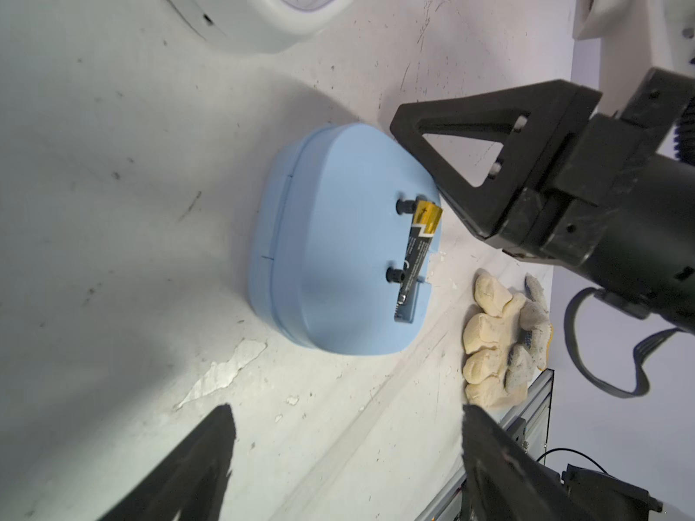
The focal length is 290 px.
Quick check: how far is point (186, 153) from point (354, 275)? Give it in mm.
approx. 75 millimetres
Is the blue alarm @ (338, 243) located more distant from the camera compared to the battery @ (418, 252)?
no
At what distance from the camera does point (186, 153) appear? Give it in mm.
approx. 106 millimetres
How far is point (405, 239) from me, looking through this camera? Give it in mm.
approx. 138 millimetres
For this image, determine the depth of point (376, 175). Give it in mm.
approx. 122 millimetres
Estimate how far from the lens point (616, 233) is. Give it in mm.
approx. 116 millimetres
